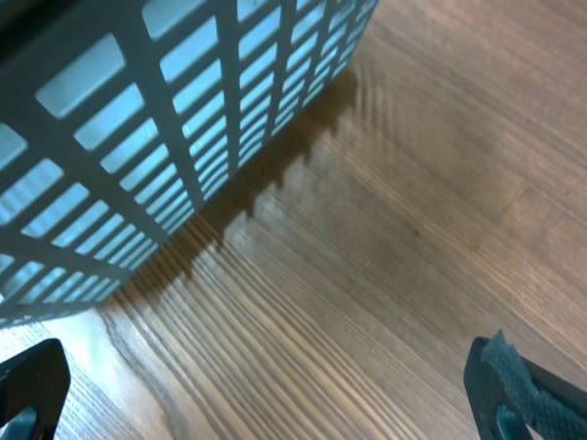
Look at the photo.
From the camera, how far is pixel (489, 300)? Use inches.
13.1 inches.
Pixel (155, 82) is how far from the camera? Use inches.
5.2 inches.
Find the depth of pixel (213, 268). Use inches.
12.8 inches.
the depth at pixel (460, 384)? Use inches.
12.3 inches.
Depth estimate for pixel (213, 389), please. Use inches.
11.8 inches.
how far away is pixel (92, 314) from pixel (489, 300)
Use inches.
12.7 inches.
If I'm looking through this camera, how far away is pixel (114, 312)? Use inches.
12.2 inches.
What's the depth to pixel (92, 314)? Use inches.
12.1 inches.
